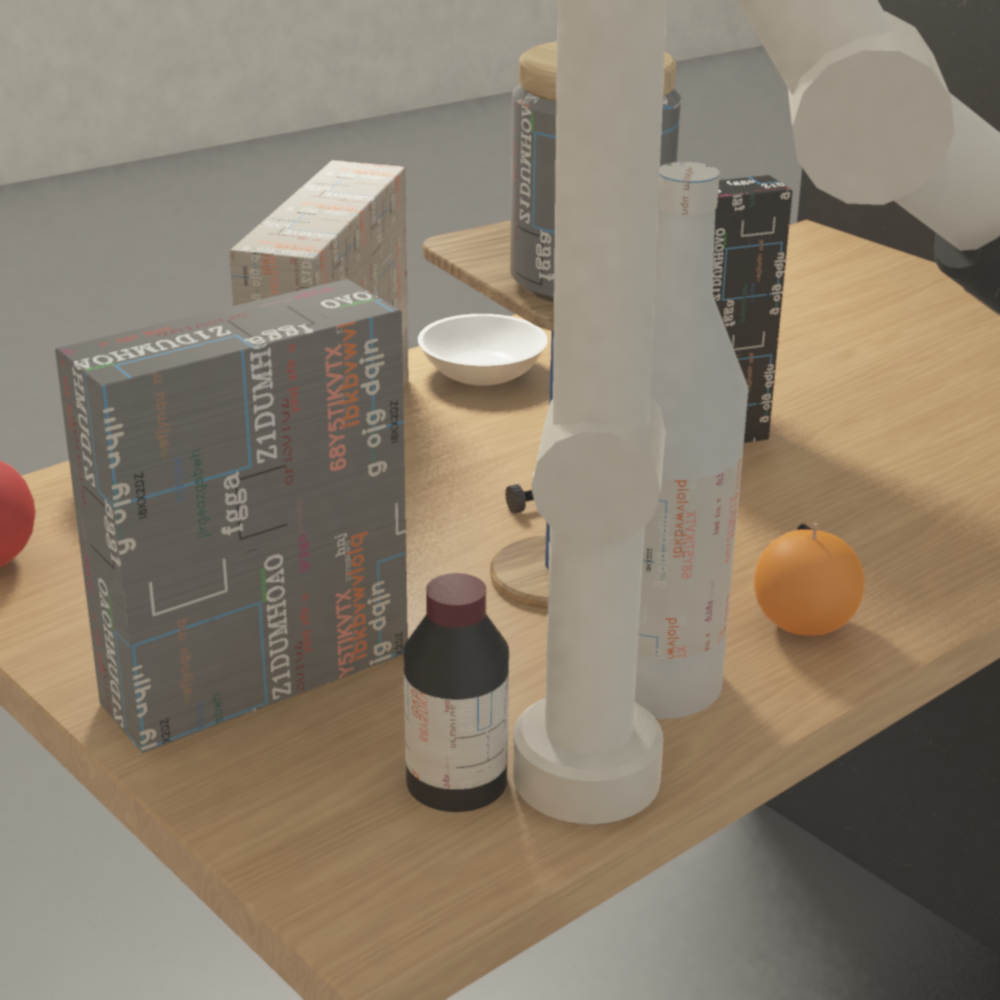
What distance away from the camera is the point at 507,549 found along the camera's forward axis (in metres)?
1.088

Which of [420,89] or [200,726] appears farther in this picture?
[420,89]

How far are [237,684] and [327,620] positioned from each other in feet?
0.201

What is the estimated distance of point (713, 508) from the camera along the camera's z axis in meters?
0.885

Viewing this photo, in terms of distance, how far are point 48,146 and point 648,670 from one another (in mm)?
3408

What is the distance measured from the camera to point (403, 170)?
124.8 cm

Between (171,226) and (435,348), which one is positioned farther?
(171,226)

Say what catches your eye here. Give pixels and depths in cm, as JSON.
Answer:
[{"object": "bowl", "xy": [482, 347], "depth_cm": 137.0}]

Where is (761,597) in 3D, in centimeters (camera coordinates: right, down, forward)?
(15.5, 5.8, 100.4)

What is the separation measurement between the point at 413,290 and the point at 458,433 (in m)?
2.201

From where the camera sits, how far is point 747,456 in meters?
1.224

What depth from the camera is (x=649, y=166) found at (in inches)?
28.24

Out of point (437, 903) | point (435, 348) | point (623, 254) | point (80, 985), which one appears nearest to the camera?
point (623, 254)

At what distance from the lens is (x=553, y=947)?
1788mm

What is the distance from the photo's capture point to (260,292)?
1103 millimetres

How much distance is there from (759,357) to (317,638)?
427mm

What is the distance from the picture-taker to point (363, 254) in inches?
46.50

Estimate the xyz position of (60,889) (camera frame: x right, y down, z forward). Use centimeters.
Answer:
(-48.1, 42.6, 185.9)
